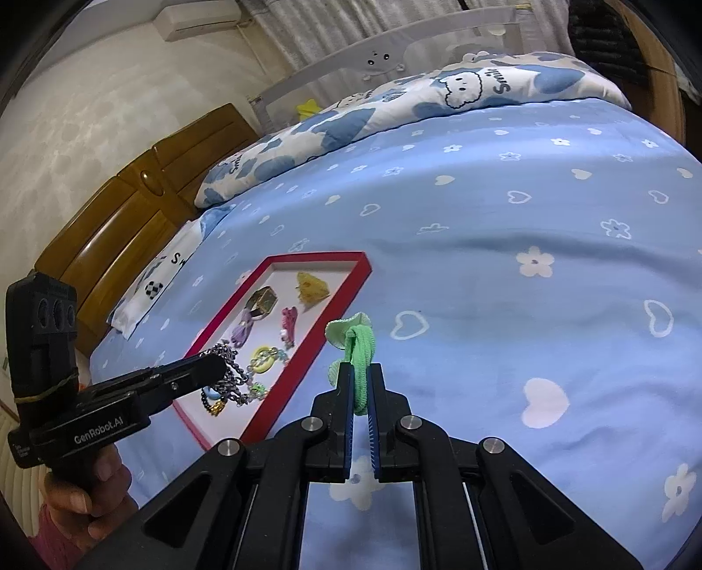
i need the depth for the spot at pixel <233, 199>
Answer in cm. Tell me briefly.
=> Relative to the camera, the spot at pixel <233, 199> sits at a depth of 115.0 centimetres.
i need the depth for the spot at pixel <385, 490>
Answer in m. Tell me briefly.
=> Looking through the camera, the spot at pixel <385, 490> is about 0.151 metres away.
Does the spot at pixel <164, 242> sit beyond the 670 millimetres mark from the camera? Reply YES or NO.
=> YES
